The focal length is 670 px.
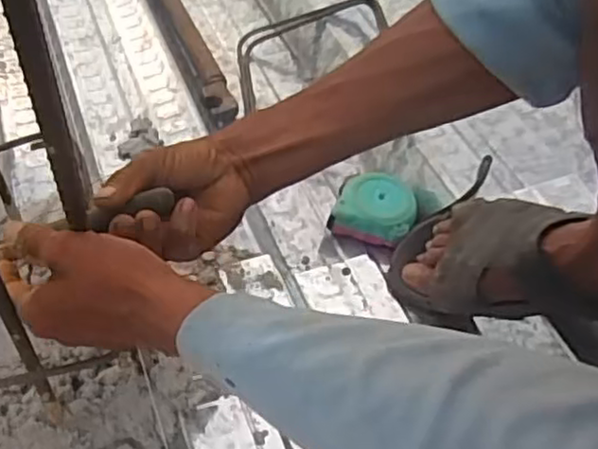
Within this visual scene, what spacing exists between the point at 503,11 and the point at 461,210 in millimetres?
291

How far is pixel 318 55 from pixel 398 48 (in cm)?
47.7

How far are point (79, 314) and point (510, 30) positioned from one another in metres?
0.298

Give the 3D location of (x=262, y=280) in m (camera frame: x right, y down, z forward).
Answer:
(-0.036, 0.053, 0.639)

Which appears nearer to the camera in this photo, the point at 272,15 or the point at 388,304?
the point at 388,304

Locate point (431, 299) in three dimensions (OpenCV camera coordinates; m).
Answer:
(0.124, 0.073, 0.697)

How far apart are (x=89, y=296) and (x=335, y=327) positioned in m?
0.133

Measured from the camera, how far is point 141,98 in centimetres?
79.7

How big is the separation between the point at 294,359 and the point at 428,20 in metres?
0.232

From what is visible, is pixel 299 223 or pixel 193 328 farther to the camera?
pixel 299 223

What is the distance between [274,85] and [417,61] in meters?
0.477

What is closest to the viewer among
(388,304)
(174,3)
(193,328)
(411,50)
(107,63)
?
(193,328)

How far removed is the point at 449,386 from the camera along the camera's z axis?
0.325 metres

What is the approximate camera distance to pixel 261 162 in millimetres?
472

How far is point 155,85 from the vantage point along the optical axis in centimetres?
80.9

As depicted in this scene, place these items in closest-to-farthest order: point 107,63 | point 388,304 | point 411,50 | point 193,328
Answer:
point 193,328
point 411,50
point 388,304
point 107,63

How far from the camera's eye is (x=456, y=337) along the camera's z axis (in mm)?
351

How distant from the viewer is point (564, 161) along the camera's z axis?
78.9cm

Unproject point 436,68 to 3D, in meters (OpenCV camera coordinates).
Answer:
(0.081, -0.096, 0.438)

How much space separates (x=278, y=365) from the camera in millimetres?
336

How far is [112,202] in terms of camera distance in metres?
0.416

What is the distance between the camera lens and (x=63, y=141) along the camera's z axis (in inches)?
12.62

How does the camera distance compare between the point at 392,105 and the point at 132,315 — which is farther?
the point at 392,105
